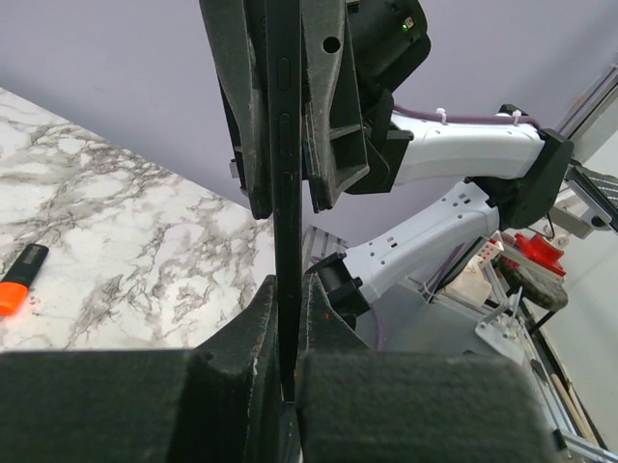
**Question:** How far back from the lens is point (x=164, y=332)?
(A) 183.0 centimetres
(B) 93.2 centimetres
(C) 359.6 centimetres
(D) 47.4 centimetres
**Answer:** (D) 47.4 centimetres

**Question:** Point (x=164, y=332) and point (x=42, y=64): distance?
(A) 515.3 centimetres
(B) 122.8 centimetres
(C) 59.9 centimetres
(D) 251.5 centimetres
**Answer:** (C) 59.9 centimetres

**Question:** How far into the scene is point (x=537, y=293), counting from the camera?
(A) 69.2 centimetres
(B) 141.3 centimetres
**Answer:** (B) 141.3 centimetres

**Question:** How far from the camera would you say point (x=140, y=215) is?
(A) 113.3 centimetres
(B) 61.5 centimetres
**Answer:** (B) 61.5 centimetres

